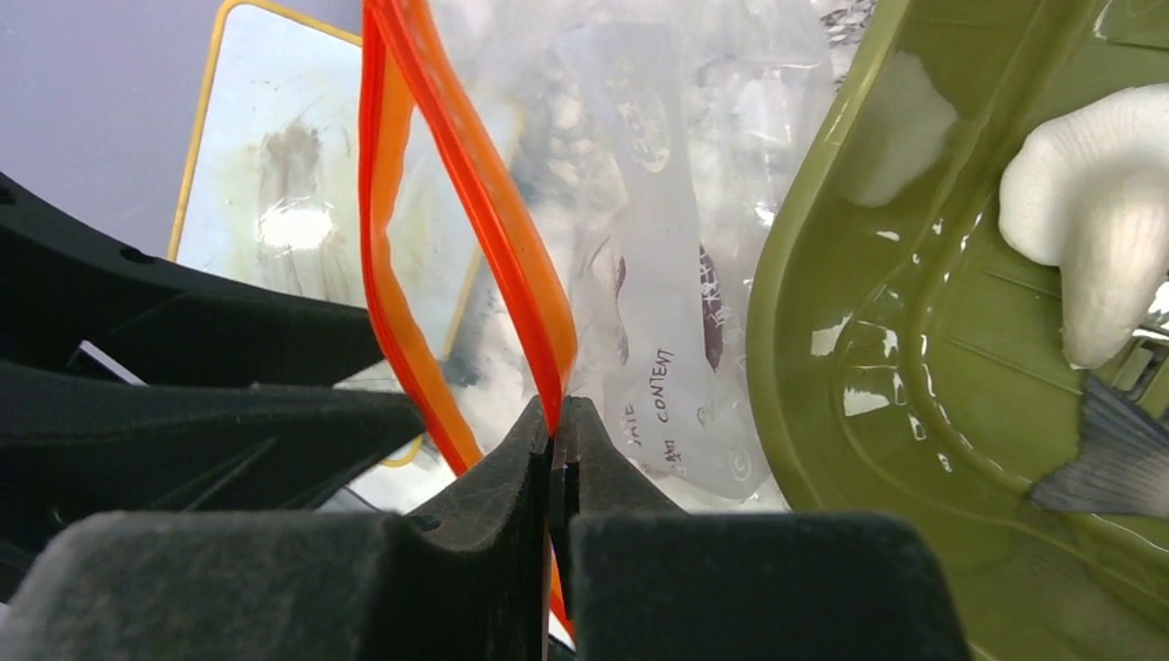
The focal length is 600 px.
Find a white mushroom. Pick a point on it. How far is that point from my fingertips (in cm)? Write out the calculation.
Where the fingertips would meet: pixel (561, 408), depth ≈ 14.9 cm
White mushroom: pixel (1085, 178), depth ≈ 21.2 cm
Forward = object depth - fingertip depth = 21.2 - 14.9 = 6.3 cm
Right of the fingertips ≈ 18.5 cm
Down from the fingertips ≈ -7.4 cm
Total distance = √(forward² + right² + down²) = √(6.3² + 18.5² + (-7.4)²) = 20.9 cm
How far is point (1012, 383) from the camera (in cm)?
24.3
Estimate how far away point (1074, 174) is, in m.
0.22
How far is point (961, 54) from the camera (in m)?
0.18
